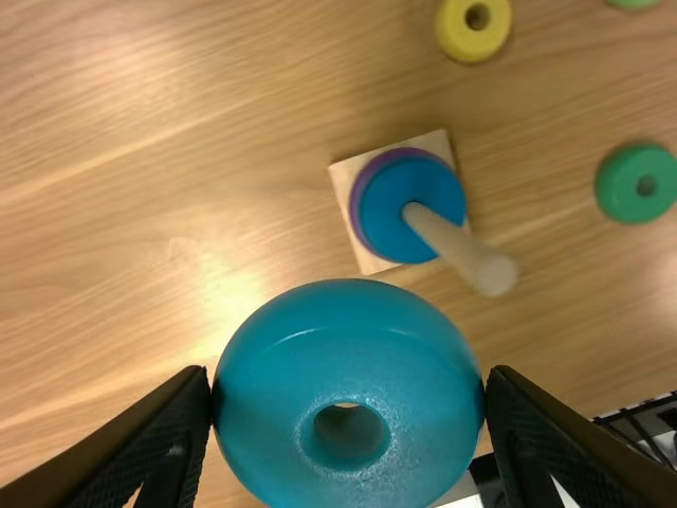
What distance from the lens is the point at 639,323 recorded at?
0.340m

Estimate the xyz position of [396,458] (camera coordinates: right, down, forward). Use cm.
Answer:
(1.1, 4.3, 8.6)

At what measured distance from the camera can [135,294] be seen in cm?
31.9

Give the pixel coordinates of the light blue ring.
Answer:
(348, 386)

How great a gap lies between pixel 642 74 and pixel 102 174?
1.301ft

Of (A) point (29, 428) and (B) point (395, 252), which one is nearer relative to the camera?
(B) point (395, 252)

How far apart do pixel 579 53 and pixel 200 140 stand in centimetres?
27.6

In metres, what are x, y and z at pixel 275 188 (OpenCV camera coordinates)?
(-0.049, -0.046, 0.305)

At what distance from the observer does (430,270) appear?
0.322m

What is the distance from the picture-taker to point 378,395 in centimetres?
8.3

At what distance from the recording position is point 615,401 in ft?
1.166

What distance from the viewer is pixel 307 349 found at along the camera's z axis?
0.081 meters

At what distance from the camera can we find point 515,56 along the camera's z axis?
0.289 m

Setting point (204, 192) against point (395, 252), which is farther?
point (204, 192)

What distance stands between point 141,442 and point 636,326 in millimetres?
392

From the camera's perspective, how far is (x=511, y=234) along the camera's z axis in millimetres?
319

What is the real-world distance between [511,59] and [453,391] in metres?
0.280

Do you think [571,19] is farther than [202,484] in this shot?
No
